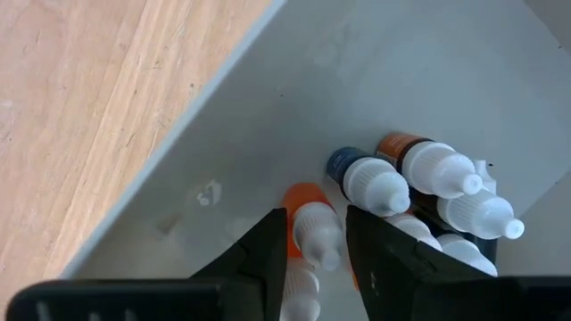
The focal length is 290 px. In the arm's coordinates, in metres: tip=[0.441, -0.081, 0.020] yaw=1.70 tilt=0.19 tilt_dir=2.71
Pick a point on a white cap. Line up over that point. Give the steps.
White cap: pixel (318, 231)
Where the gripper would land: (314, 213)
Error right in the image: about -0.003 m
Error up in the image: about 0.000 m
Image right, in the arm's axes = (cos(yaw), sin(yaw)) = (cos(1.70), sin(1.70)) = (-0.129, 0.992)
Image up, in the arm's axes = (-sin(yaw), cos(yaw)) = (-0.992, -0.129)
Move = error right * image right + error up * image up = -0.003 * (-0.129, 0.992) + 0.000 * (-0.992, -0.129) = (0.000, -0.003) m
Goal = tip + move = (0.441, -0.081) + (0.000, -0.003) = (0.441, -0.084) m
Length of the move = sqrt(0.000^2 + (-0.003)^2) = 0.003 m
Lined up already (within 0.02 m)? 0.003 < 0.02, so yes
